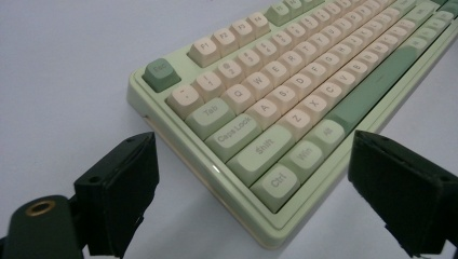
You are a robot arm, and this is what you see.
**Question:** Looking at this photo, which side of the green Esc key at x=161, y=78 holds the spacebar at x=352, y=109, right or left?
**Answer:** Right.

**Question:** Taking x as the pixel column, increasing rightward, which object would argmin over x return: the spacebar at x=352, y=109 or the green Esc key at x=161, y=78?
**Answer:** The green Esc key.

